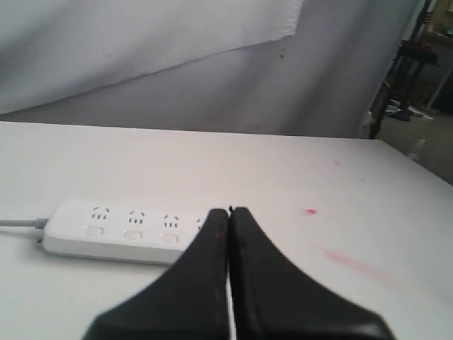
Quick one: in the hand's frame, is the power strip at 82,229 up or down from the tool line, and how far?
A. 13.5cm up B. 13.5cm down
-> B. 13.5cm down
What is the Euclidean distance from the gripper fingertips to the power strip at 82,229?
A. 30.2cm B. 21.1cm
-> A. 30.2cm
